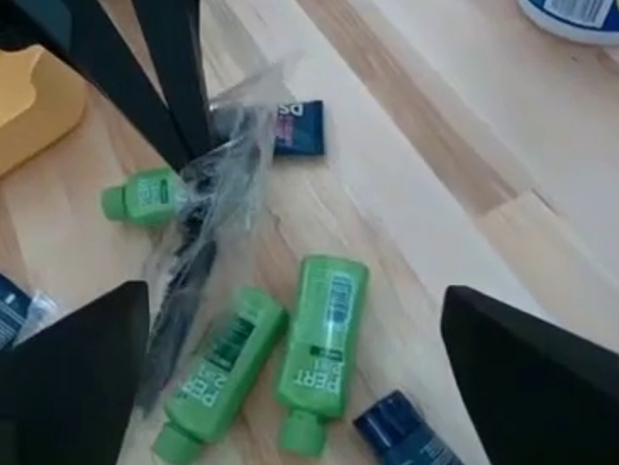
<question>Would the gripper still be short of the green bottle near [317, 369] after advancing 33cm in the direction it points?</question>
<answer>No</answer>
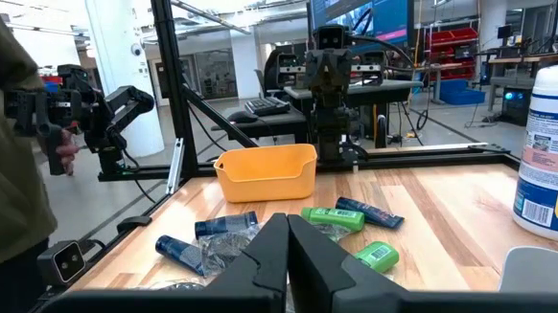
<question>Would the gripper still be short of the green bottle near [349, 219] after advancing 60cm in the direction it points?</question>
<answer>No</answer>
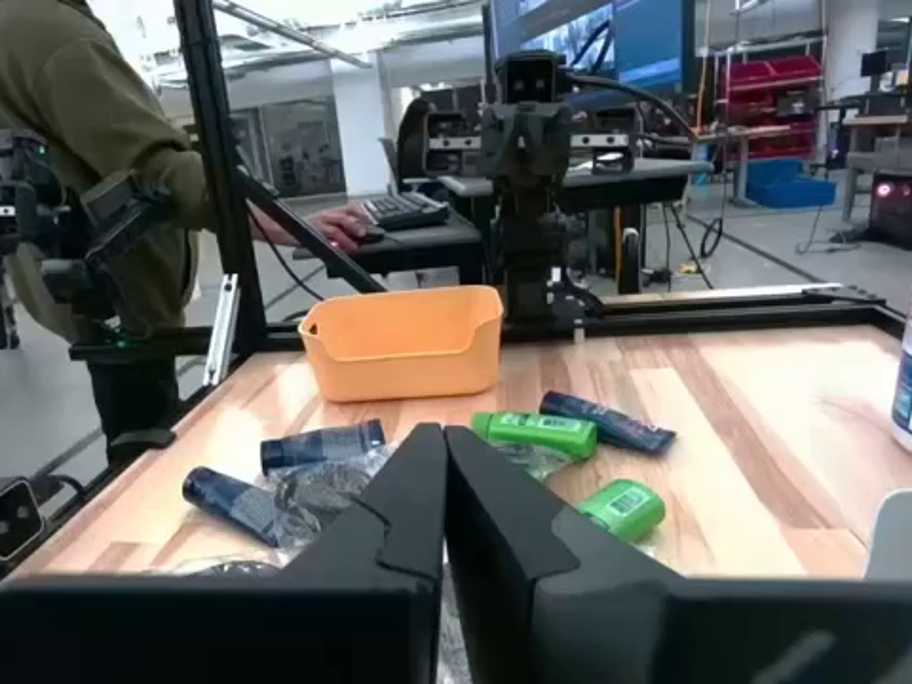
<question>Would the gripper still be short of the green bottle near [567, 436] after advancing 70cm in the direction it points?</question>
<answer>No</answer>
